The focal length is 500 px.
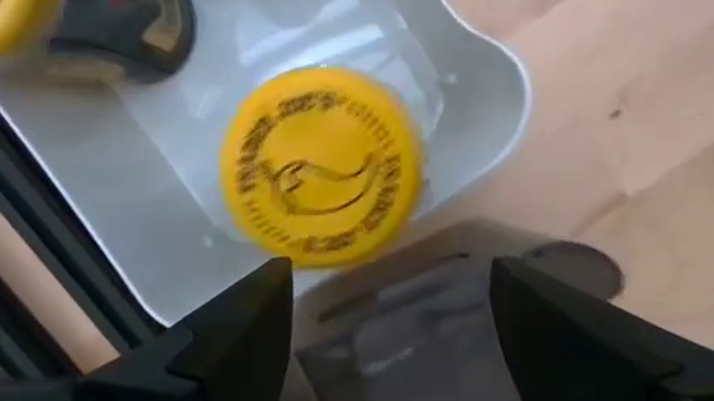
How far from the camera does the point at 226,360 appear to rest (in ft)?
0.21

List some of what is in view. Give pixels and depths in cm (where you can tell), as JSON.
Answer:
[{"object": "white tray", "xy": [470, 34], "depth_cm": 16.1}, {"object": "yellow-lidded jar", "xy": [319, 163]}]

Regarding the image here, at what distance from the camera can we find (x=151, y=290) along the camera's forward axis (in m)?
0.16

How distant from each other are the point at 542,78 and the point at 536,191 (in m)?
0.05

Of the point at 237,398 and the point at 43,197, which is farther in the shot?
the point at 43,197

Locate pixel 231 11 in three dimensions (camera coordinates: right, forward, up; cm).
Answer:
(-5.5, 21.4, 8.3)

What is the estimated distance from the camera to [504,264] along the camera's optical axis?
10.1cm

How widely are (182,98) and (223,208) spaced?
0.05 metres

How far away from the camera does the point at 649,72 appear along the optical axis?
0.738 ft

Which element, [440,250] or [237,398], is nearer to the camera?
[237,398]

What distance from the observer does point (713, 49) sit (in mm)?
224

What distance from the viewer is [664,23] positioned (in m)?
0.22

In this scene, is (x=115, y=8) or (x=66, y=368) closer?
(x=115, y=8)

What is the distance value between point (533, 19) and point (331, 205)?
0.15m

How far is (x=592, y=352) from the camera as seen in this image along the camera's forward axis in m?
0.07

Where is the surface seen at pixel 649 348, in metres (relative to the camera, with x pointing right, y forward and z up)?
(0.038, 0.066, -0.020)

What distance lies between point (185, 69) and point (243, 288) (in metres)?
0.16

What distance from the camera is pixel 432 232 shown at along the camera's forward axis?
0.23 m
